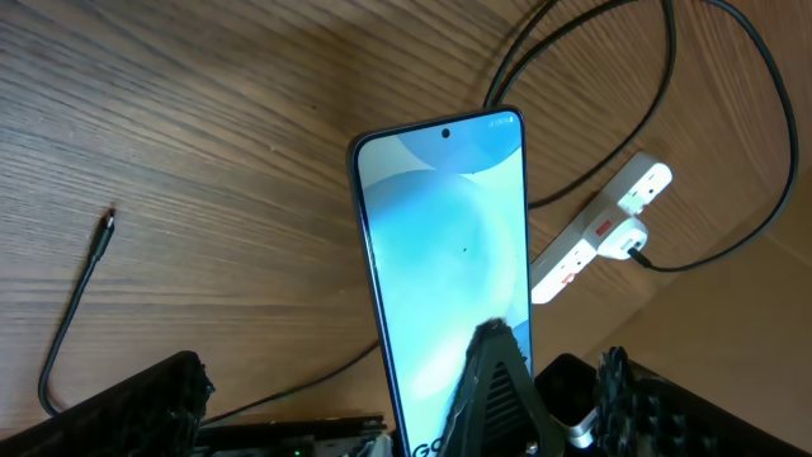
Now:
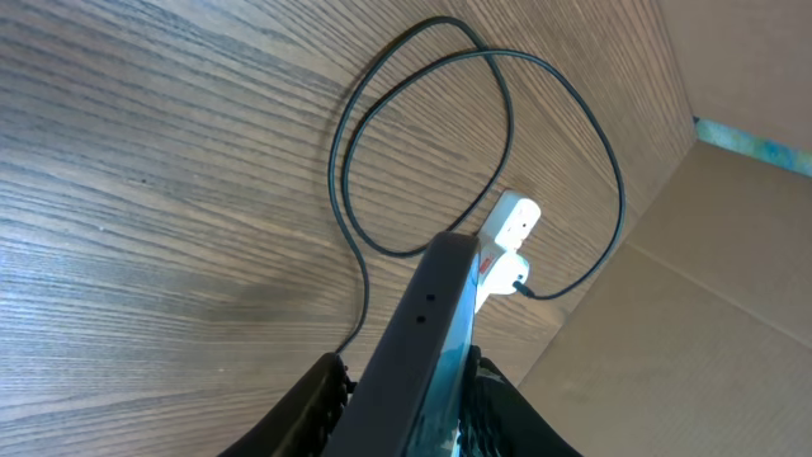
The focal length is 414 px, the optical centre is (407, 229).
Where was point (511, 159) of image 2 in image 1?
[655, 118]
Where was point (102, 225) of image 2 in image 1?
[273, 145]
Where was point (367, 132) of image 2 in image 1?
[521, 76]
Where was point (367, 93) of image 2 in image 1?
[532, 34]
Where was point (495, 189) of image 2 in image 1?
[628, 150]
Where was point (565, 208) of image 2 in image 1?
[693, 178]
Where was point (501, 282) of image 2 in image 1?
[613, 245]
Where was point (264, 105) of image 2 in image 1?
[432, 40]
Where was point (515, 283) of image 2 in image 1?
[631, 250]
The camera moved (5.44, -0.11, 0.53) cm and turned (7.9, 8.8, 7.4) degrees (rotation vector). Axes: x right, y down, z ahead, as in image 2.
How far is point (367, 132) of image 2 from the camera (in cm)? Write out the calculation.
In image 1: (521, 76)
Lens distortion: small
With the camera's turn undone = (521, 76) rotated by (-7.9, -8.8, -7.4) degrees = (436, 133)
Disparity in x = 436 - 367 = 69 px
Pixels from centre = 436 - 407 = 29 px
Depth = (focal length · move right - pixels from centre · move ahead) / disparity = (414 · 5.44 - 29 · 0.53) / 69 = (2252.16 - 15.37) / 69 = 2236.79 / 69 = 32.4 cm
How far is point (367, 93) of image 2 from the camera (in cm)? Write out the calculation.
In image 1: (532, 34)
Lens distortion: small
With the camera's turn undone = (532, 34) rotated by (-7.9, -8.8, -7.4) degrees = (440, 95)
Disparity in x = 440 - 367 = 73 px
Pixels from centre = 440 - 407 = 33 px
Depth = (focal length · move right - pixels from centre · move ahead) / disparity = (414 · 5.44 - 33 · 0.53) / 73 = (2252.16 - 17.49) / 73 = 2234.67 / 73 = 30.6 cm
